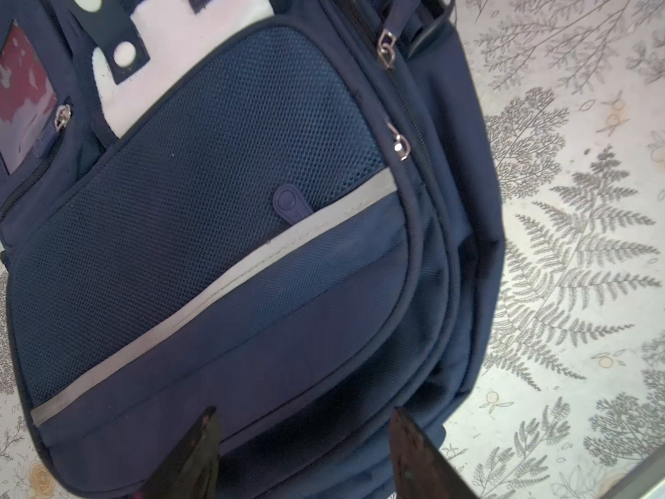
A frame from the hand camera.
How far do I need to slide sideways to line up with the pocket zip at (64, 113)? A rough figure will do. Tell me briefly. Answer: Something like 150 millimeters left.
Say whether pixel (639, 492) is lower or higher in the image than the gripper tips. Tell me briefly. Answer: In the image, pixel (639, 492) appears lower than the gripper tips.
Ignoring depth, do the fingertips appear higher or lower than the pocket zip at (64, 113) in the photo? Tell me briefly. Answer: In the photo, the fingertips appear lower than the pocket zip at (64, 113).
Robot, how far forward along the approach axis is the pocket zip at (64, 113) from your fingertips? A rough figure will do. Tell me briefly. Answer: 137 millimeters in the pointing direction.
